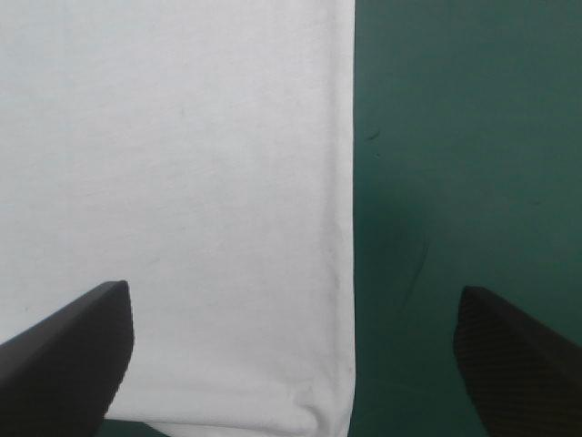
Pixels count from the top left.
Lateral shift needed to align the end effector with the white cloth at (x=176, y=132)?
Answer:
left: 6.5 centimeters
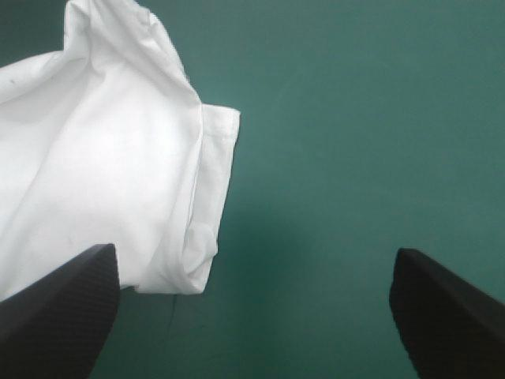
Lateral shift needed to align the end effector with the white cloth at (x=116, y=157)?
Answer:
left: 9.5 centimeters
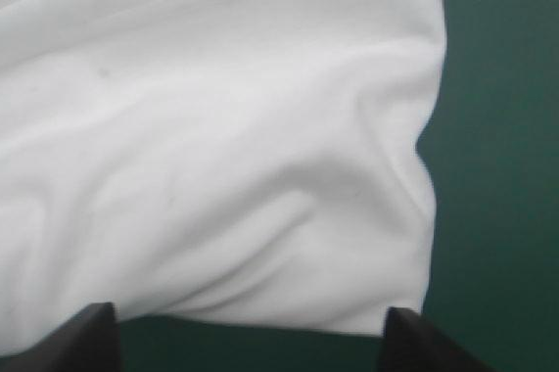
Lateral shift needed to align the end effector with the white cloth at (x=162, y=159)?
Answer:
left: 3.5 centimeters
